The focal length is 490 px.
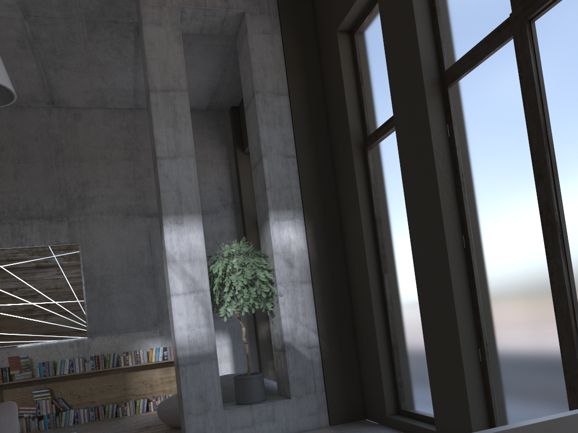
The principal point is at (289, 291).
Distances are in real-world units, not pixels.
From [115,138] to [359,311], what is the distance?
17.9 feet

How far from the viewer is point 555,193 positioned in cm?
309

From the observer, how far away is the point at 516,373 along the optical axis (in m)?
3.60

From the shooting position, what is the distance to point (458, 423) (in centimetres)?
399

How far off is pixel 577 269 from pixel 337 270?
288cm

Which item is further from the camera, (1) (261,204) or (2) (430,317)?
(1) (261,204)

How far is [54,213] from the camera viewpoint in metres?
7.96

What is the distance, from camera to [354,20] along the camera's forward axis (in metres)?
5.22

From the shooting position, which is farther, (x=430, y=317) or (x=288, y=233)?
(x=288, y=233)

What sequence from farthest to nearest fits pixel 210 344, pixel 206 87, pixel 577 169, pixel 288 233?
pixel 206 87 > pixel 288 233 > pixel 210 344 > pixel 577 169

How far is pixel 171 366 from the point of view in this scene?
8287mm

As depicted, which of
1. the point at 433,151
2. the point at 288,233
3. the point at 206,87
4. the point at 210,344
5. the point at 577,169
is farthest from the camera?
the point at 206,87

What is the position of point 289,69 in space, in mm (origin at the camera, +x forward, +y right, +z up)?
(5698, 3, 2558)

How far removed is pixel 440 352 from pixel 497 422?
2.23ft

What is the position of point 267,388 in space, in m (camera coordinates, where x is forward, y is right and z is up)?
(6.35, -0.27, -1.25)

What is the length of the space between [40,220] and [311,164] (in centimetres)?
477

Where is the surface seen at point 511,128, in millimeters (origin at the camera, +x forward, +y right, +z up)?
(3431, 1539, 1129)

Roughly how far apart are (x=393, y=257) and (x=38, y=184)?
5.98m

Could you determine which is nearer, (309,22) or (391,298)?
(391,298)

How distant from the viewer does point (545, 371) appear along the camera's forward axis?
11.0 feet

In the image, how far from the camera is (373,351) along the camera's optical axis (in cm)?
526

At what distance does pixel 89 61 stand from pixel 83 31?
709 mm

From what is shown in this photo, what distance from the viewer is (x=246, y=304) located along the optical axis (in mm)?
5241
